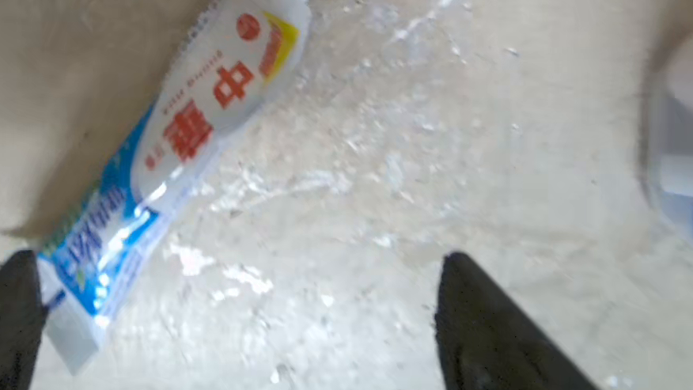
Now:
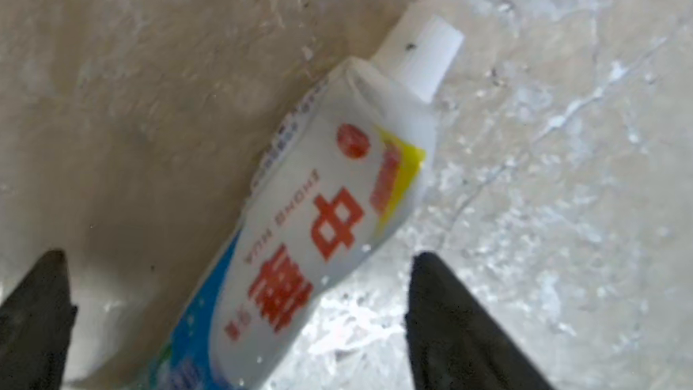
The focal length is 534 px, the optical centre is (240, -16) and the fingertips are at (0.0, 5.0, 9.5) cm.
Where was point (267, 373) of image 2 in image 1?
[175, 203]
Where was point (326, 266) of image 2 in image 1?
[223, 113]
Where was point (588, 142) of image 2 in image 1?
[423, 52]
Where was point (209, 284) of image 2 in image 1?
[133, 134]
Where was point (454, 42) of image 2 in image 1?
out of view
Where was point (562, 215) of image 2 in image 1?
[404, 107]
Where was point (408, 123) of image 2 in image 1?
[288, 10]
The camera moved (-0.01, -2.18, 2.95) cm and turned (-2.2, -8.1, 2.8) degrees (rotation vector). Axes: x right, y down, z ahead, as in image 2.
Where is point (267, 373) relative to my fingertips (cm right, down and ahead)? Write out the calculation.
Same point in image 1: (175, 203)
Lens distortion: small
Corrected for the turn = (175, 203) rotated by (2.2, 8.1, -2.8) degrees = (261, 179)
Shift in y = 179 − 373 = -194 px
Pixels from centre = 179 − (-16) = 195 px
Depth = (focal length × move down − pixels from centre × move ahead) ÷ shift = (534 × (-2.18) − 195 × 2.95) ÷ (-194) = (-1164.12 − 575.25) ÷ (-194) = -1739.37 ÷ (-194) = 9.0 cm
Right of the camera ≈ 0.5 cm
Down from the camera ≈ 6.1 cm
From the fingertips = (right, down, depth) − fingertips = (0.5, 6.1, 9.0) − (0.0, 5.0, 9.5) = (0.5, 1.1, -0.5) cm
Between the fingers? yes
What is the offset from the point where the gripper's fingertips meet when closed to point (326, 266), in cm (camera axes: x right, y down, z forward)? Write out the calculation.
Same point in image 1: (223, 113)
Lens distortion: small
Corrected for the turn = (223, 113) rotated by (2.2, 8.1, -2.8) degrees = (304, 91)
Shift in y = 91 − 266 = -175 px
Pixels from centre = 91 − (-16) = 107 px
Depth = (focal length × move down − pixels from centre × move ahead) ÷ shift = (534 × (-2.18) − 107 × 2.95) ÷ (-175) = (-1164.12 − 315.65) ÷ (-175) = -1479.77 ÷ (-175) = 8.5 cm
Right of the camera ≈ 1.4 cm
Down from the camera ≈ 4.2 cm
From the fingertips = (right, down, depth) − fingertips = (1.4, 4.2, 8.5) − (0.0, 5.0, 9.5) = (1.4, -0.8, -1.0) cm
Between the fingers? maybe
